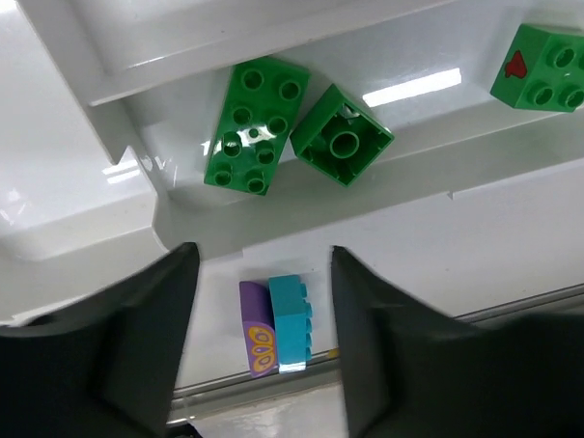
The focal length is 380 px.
**Which way, and how far, should the hand shift sideways to be centered on the green brick near (540, 76)? No need to be exact. Reply in plain English.**
118 millimetres right, roughly.

**Which way, and how far, should the hand shift sideways to be centered on the cyan lego near (289, 292)? No need to be exact. Reply in plain English.**
15 millimetres right, roughly.

**Which way, and how far, should the hand shift sideways to be centered on the purple lego near (257, 310)? No need to be exact. Reply in plain English.**
5 millimetres left, roughly.

**whats the distance gripper tips -> the green lego near (267, 86)
No need to be exact. Reply in plain English.**
Estimated at 69 millimetres.

**Along the gripper's pointing direction, how far is the fingertip plane from the purple lego near (257, 310)? No need to be exact. Reply in plain English.**
18 millimetres along the approach axis.

